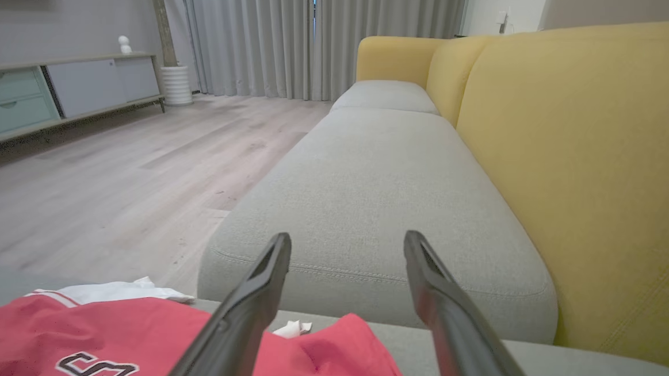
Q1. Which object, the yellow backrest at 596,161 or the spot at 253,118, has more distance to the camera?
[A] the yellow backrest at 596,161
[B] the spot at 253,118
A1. [B]

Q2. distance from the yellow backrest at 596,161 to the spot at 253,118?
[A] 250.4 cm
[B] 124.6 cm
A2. [A]

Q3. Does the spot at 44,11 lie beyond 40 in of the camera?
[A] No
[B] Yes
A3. [B]

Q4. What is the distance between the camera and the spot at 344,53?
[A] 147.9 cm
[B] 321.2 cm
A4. [B]

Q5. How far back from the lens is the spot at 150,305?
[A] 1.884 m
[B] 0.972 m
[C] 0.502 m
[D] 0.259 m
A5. [D]

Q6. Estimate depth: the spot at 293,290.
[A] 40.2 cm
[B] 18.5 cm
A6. [A]

